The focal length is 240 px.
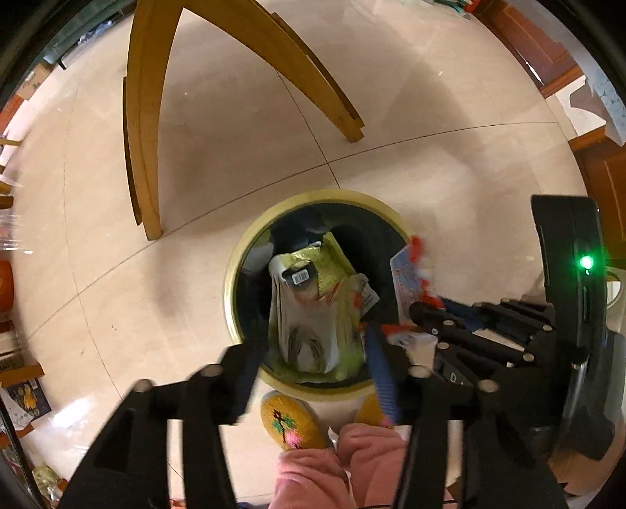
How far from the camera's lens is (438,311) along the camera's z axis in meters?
0.14

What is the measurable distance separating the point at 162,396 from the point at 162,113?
69.2 centimetres

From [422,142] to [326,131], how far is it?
9.75 inches

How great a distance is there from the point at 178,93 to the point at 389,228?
2.153ft

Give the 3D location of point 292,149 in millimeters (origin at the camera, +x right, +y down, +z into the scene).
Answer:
(-44, -253, 484)

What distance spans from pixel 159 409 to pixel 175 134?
616 millimetres

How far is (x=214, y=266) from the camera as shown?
1.543ft

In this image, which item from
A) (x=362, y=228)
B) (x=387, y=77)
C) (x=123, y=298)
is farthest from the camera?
(x=387, y=77)

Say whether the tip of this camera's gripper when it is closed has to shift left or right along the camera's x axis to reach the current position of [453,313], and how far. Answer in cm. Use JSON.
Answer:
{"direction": "right", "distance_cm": 9.4}

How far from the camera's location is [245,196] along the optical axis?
476 millimetres

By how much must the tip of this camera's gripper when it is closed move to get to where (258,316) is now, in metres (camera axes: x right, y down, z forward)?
(-0.074, 0.036, 0.193)

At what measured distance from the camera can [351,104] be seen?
33.7 cm

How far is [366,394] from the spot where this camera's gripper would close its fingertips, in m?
0.17

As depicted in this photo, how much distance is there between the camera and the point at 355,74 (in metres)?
0.50

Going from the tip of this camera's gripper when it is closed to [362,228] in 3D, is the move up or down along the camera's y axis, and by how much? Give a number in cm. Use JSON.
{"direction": "up", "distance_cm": 8.4}

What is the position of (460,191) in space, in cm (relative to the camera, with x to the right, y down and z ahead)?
(38.3, -19.0, 51.6)

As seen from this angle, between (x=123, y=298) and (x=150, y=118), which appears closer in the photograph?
(x=150, y=118)

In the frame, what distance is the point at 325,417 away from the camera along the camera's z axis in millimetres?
485

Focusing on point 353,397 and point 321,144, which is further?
point 321,144

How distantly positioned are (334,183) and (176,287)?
409 millimetres

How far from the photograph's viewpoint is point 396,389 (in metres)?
0.07

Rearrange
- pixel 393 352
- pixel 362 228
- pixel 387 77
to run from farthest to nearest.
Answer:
pixel 387 77, pixel 362 228, pixel 393 352

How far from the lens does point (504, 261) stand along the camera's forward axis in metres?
0.53

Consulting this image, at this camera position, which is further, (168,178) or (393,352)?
(168,178)

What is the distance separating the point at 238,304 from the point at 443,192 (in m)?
0.53

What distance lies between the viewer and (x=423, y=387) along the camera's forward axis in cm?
6.7

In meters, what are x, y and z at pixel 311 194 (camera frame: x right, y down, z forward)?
(0.000, -0.073, 0.243)
